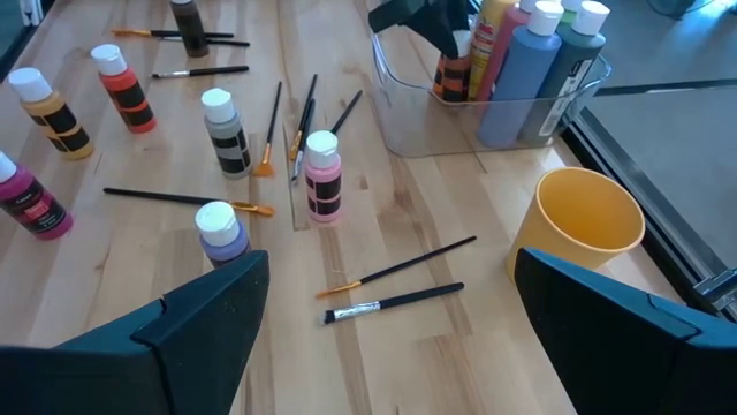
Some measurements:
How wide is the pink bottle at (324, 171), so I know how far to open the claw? ~3.2 cm.
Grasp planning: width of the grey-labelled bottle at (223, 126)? ~3.2 cm.
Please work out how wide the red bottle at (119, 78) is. ~3.3 cm.
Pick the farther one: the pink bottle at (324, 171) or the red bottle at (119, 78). The red bottle.
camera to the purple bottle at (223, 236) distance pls ~26.8 cm.
